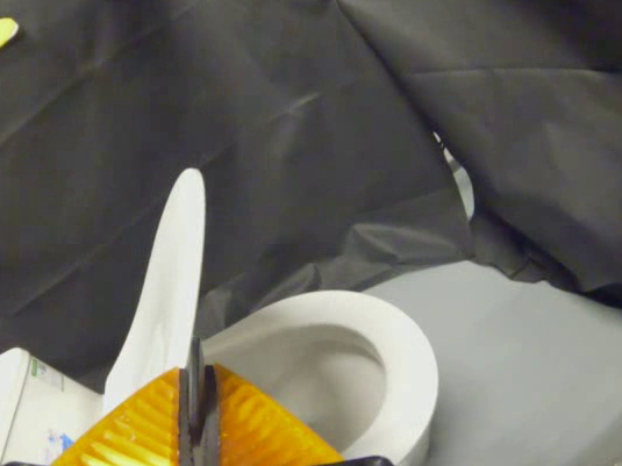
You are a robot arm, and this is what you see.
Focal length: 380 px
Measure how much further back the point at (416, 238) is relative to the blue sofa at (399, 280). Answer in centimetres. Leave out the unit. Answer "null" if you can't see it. null
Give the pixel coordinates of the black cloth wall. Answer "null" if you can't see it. (142, 122)
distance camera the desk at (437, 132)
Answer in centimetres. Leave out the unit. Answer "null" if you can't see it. null
